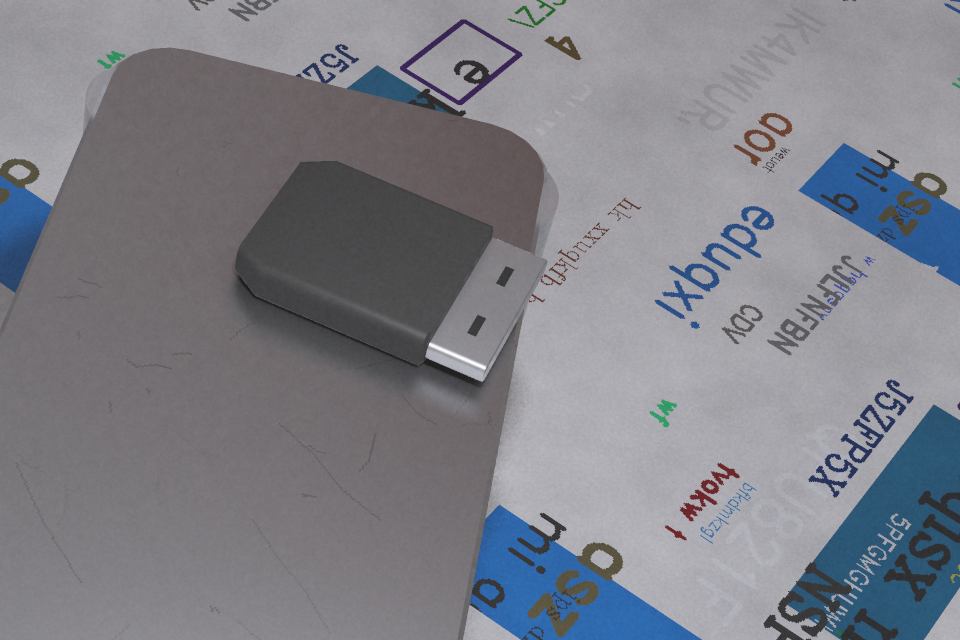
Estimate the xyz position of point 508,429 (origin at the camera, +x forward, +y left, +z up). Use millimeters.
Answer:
(623, -8, -31)

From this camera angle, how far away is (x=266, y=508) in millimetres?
377

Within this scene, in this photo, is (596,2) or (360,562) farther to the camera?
(596,2)

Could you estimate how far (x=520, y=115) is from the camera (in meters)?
0.719

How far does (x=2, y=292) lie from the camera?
0.622m

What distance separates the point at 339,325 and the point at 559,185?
30.1 cm

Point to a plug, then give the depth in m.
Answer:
(388,268), 0.410 m

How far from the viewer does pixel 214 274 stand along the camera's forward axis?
0.413m

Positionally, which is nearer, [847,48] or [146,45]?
[146,45]

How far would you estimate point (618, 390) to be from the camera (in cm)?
64.2

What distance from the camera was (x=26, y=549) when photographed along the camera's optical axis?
0.361 m

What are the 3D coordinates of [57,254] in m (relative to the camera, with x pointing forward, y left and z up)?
(0.408, 0.080, 0.012)

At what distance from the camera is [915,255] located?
0.708 meters

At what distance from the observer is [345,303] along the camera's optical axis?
40.3cm

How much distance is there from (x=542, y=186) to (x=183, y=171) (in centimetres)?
7.4

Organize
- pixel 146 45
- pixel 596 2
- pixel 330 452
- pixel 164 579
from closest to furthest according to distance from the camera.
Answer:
pixel 164 579 < pixel 330 452 < pixel 146 45 < pixel 596 2

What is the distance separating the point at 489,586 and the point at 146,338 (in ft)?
0.679

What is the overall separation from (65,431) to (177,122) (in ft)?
0.279
